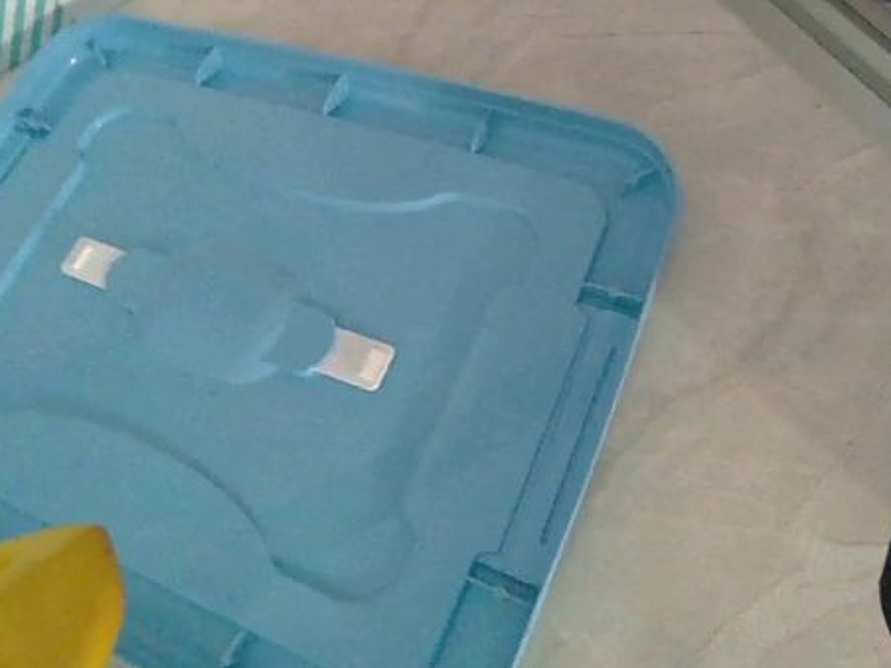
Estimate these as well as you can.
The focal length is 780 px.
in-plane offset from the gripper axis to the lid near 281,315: 8.6 cm left; 8.2 cm down
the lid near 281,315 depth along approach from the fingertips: 20.4 cm
